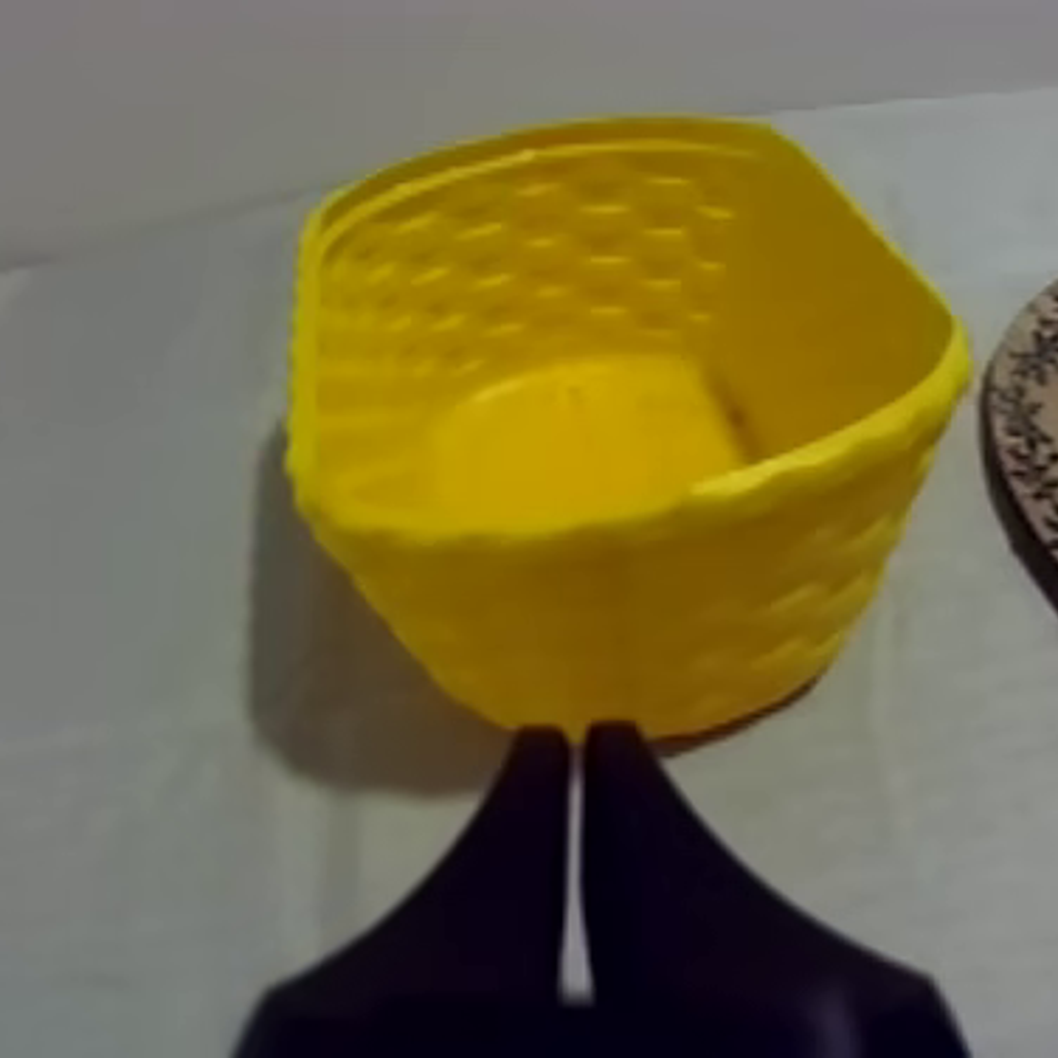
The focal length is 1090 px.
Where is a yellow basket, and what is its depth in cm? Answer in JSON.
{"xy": [628, 353], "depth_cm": 47.7}
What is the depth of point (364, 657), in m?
0.379
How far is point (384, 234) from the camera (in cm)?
41.5
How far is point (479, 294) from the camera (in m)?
0.451
